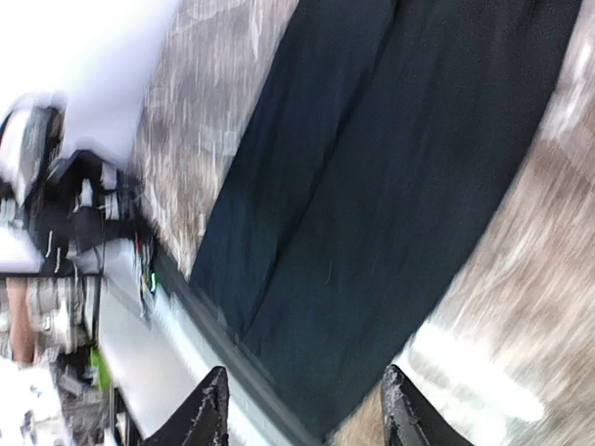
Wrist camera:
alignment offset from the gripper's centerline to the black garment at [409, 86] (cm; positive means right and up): 7.8, 7.2
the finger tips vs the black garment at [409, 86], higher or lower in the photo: lower
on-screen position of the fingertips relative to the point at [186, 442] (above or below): above
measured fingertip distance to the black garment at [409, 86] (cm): 21.7
